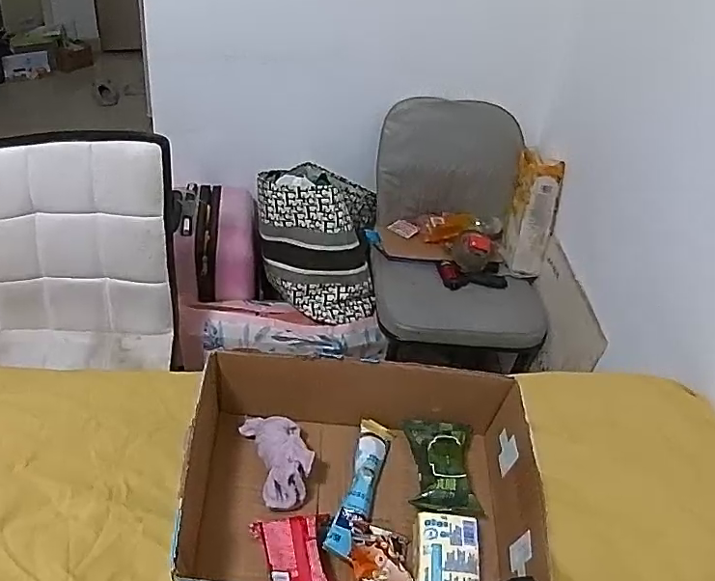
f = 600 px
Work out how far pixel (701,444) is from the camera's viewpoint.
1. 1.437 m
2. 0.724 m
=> 2
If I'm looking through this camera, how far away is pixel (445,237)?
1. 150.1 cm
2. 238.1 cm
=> 1
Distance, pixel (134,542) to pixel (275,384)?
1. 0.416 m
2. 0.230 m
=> 2
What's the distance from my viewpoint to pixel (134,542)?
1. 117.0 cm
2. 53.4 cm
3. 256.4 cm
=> 2
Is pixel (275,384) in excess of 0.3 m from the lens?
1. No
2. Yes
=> 2
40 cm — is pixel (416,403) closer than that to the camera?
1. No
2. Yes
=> 1
